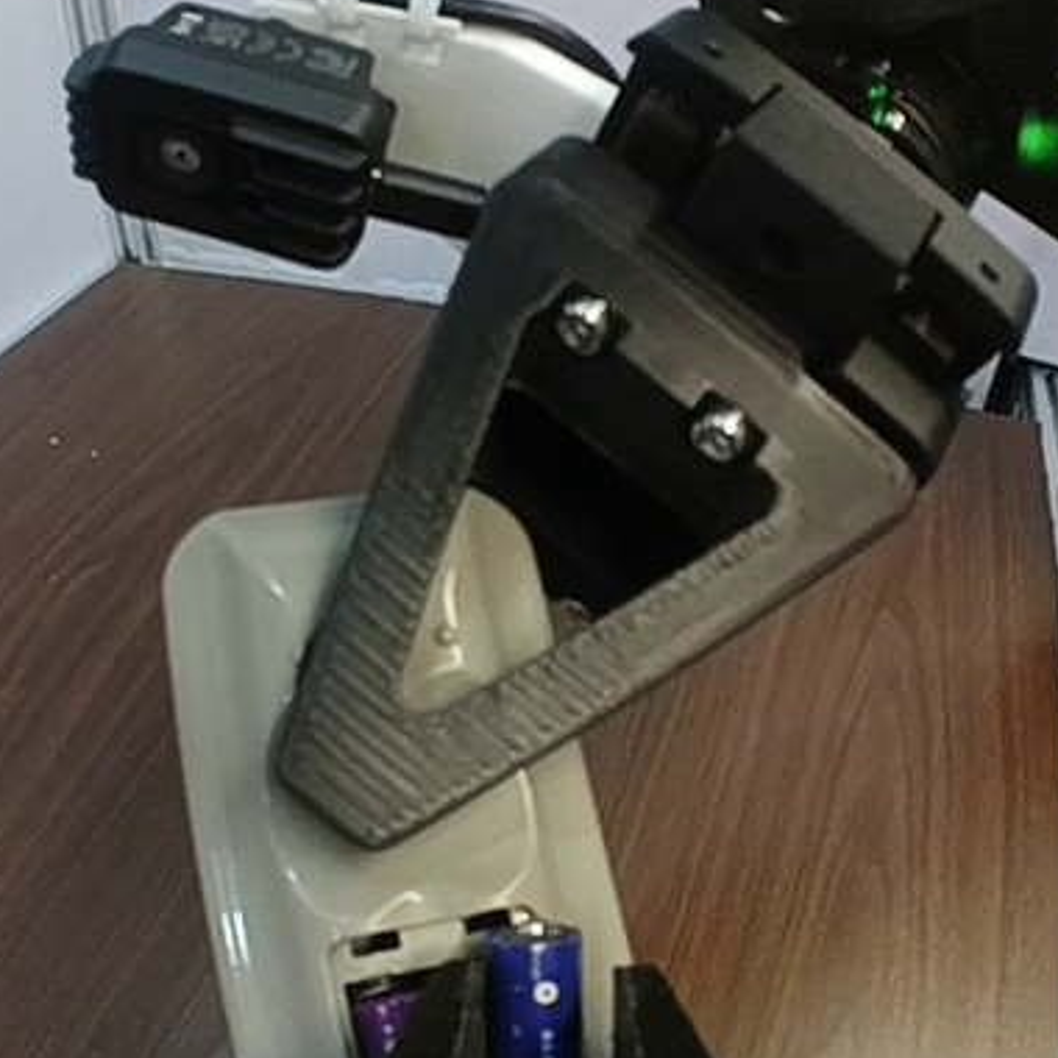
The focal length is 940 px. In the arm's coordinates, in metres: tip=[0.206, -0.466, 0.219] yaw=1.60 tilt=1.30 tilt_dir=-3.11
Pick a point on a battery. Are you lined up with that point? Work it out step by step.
Battery: at (535, 956)
Going straight down, the gripper lands at: (548, 1004)
Gap right in the image ≈ -0.001 m
Gap up in the image ≈ 0.002 m
Image right, in the arm's axes = (cos(yaw), sin(yaw)) = (cos(1.60), sin(1.60)) = (-0.029, 1.000)
Image up, in the arm's axes = (-sin(yaw), cos(yaw)) = (-1.000, -0.029)
Move = gap right · image right + gap up · image up = -0.001 · (-0.029, 1.000) + 0.002 · (-1.000, -0.029) = (-0.002, -0.001) m
Goal = tip + move = (0.206, -0.466) + (-0.002, -0.001) = (0.204, -0.467) m
Distance to move = √((-0.002)² + (-0.001)²) = 0.002 m
Lined up (within 0.02 m)? 0.002 < 0.02, so yes
